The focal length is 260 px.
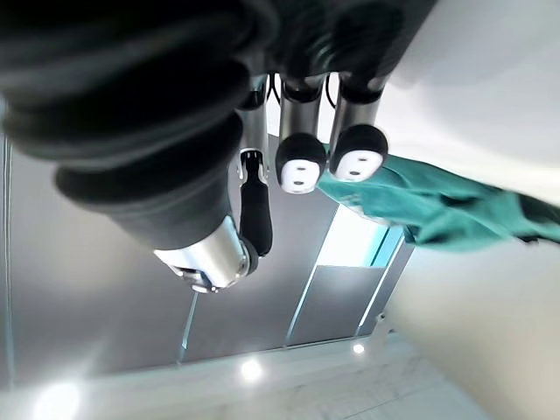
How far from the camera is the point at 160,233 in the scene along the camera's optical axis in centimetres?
7.5

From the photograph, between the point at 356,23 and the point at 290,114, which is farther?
the point at 290,114

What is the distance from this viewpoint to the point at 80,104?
4.6 centimetres

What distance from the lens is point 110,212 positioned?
0.062 meters

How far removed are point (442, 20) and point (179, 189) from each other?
145 millimetres

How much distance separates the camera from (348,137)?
105mm

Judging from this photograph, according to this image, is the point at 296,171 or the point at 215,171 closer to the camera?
the point at 215,171

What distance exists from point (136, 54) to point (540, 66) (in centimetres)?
18.0

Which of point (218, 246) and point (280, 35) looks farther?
point (218, 246)

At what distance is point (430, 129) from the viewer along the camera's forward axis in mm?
219

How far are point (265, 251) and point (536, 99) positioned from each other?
176 millimetres

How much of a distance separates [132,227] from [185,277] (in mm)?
38

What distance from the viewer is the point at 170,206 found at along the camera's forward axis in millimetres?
66

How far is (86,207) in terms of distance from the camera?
60 millimetres

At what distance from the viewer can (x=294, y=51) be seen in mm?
66

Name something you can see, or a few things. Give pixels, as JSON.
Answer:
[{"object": "green T-shirt", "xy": [437, 210]}]

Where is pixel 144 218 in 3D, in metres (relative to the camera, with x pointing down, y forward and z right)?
(-0.001, 0.069, -0.034)

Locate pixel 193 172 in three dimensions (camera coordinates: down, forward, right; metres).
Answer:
(-0.011, 0.061, -0.018)
